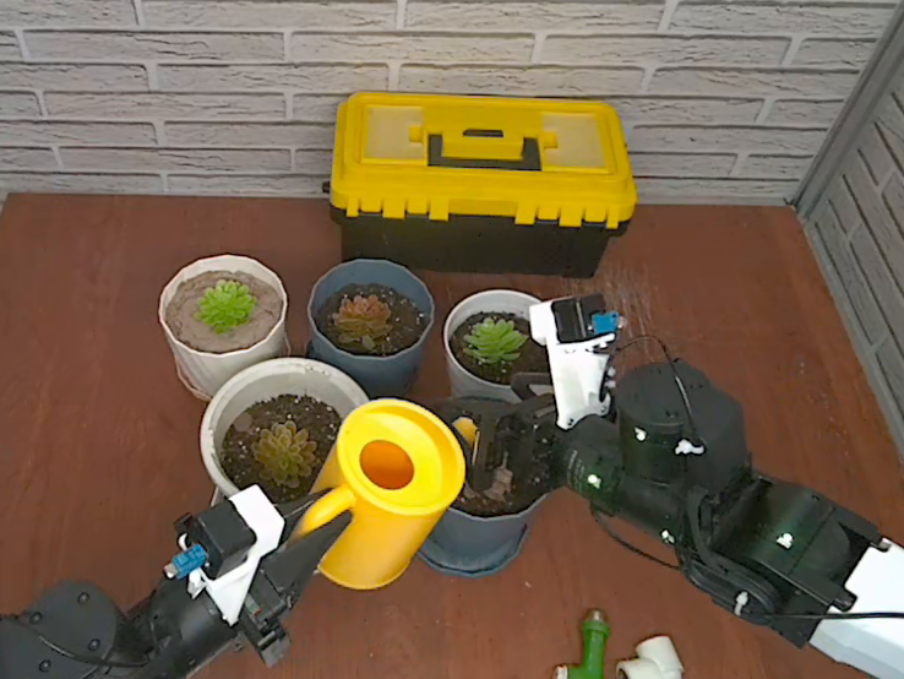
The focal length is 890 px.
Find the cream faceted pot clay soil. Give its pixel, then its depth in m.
(221, 314), 0.952 m
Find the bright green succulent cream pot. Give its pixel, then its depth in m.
(227, 305), 0.956 m
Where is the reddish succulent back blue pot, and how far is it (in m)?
(361, 319), 0.966 m
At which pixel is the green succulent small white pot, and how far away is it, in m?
(493, 341), 0.951 m
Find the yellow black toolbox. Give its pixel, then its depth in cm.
(469, 184), 101.9 cm
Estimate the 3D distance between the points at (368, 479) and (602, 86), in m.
0.719
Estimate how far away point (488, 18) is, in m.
1.050
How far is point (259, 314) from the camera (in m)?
0.975
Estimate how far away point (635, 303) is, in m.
1.128
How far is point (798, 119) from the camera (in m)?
1.157
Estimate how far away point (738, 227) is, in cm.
121.2
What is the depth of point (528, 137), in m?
1.061
